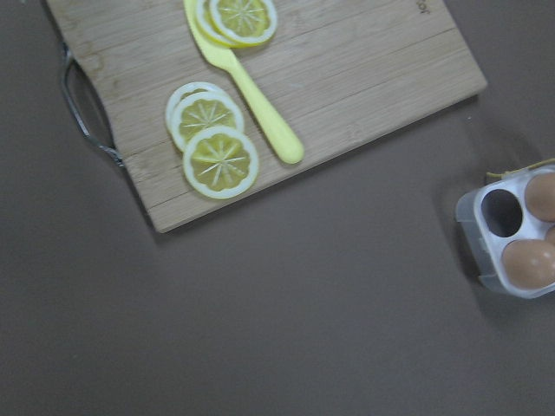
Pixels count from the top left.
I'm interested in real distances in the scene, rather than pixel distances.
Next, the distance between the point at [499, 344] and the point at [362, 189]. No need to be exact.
They're about 19 centimetres apart.
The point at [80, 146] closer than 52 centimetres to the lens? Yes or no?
yes
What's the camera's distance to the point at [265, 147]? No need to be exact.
34 centimetres.
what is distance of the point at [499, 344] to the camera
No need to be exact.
I'd say 36 centimetres.
